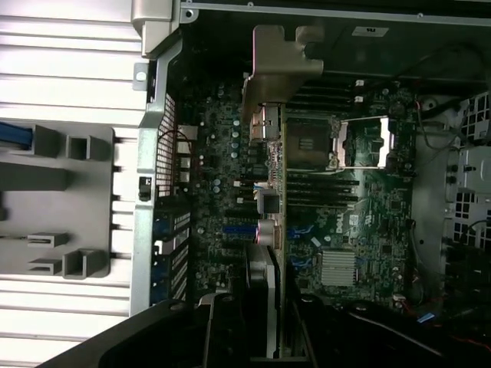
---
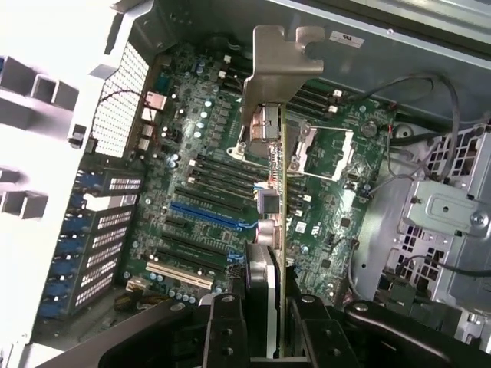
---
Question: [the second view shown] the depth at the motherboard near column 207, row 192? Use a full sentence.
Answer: Looking through the camera, the motherboard near column 207, row 192 is about 389mm away.

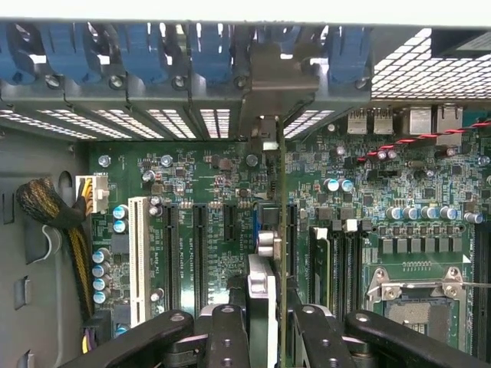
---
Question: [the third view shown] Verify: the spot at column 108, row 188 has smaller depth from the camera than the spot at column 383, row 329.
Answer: No.

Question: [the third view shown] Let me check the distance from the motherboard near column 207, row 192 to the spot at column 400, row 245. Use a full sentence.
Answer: As the crow flies, the motherboard near column 207, row 192 to the spot at column 400, row 245 is 140mm.

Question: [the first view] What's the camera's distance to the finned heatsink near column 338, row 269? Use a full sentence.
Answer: The camera depth at the finned heatsink near column 338, row 269 is 389mm.

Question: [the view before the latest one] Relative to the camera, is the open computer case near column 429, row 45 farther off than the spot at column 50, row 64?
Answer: No.

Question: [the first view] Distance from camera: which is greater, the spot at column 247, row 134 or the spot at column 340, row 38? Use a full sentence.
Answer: Between the spot at column 340, row 38 and the spot at column 247, row 134, the one that lies farther from the camera is the spot at column 247, row 134.

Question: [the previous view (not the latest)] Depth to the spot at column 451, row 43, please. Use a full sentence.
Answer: The camera sees the spot at column 451, row 43 at a depth of 241mm.

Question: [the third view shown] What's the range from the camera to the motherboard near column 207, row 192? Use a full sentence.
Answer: The camera sees the motherboard near column 207, row 192 at a depth of 210mm.

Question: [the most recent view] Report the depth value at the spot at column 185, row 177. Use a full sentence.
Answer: The spot at column 185, row 177 appears at a camera distance of 209mm.

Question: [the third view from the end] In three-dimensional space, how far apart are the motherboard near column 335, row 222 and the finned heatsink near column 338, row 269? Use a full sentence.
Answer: Taking depth into account, the motherboard near column 335, row 222 and the finned heatsink near column 338, row 269 are 59mm apart.

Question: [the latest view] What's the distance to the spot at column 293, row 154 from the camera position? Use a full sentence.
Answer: The picture puts the spot at column 293, row 154 at a depth of 212mm.

